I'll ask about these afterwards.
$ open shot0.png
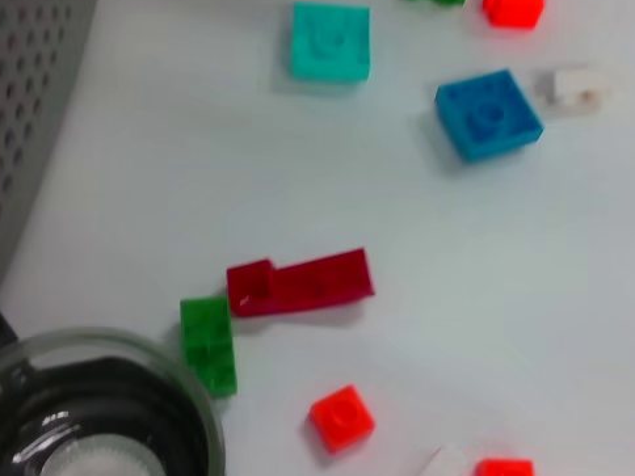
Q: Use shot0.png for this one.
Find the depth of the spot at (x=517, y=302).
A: 28 centimeters
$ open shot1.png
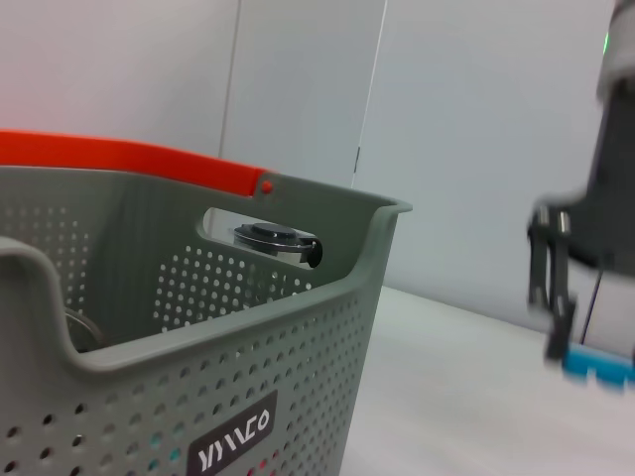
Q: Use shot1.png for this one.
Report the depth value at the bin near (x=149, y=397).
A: 20 centimeters
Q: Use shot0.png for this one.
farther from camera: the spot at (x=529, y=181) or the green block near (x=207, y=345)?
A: the spot at (x=529, y=181)
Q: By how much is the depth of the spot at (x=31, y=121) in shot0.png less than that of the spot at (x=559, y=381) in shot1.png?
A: 39 centimeters
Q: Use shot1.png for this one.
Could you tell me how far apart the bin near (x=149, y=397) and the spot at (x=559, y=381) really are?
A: 57 centimeters
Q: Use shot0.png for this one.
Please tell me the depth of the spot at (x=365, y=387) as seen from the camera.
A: 26 centimeters
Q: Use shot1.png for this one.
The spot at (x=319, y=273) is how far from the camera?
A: 42 centimeters
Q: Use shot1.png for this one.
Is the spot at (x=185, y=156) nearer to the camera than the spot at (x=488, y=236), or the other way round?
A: the spot at (x=185, y=156)
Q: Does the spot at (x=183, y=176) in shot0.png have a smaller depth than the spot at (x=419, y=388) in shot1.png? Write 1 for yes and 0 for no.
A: 1
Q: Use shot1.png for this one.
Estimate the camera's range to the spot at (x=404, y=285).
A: 94 centimeters
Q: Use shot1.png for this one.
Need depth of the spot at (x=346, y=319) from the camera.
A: 33 centimeters
